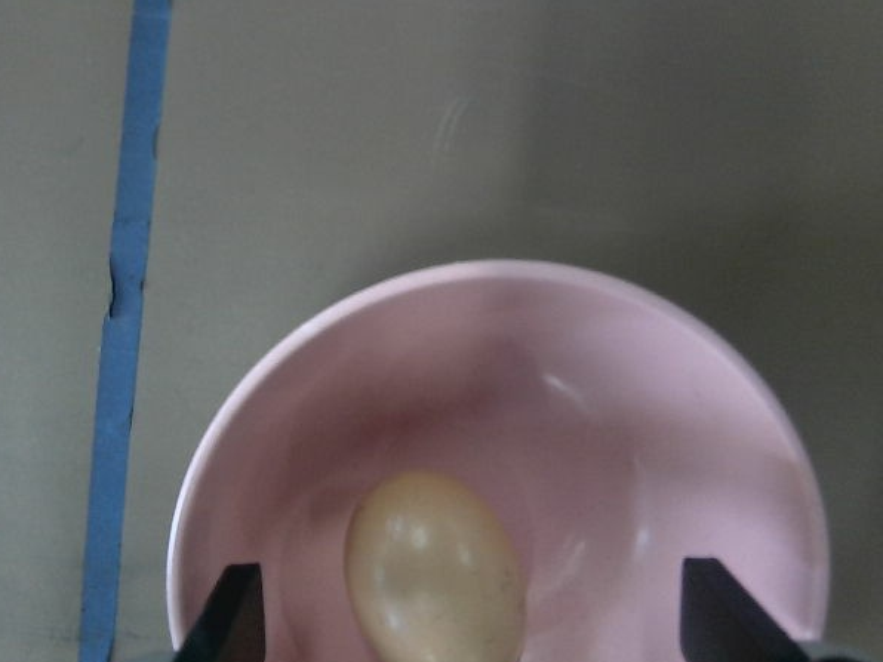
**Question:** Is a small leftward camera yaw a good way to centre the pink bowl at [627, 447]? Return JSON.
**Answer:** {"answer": "no"}

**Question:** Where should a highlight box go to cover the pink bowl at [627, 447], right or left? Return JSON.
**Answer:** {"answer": "right"}

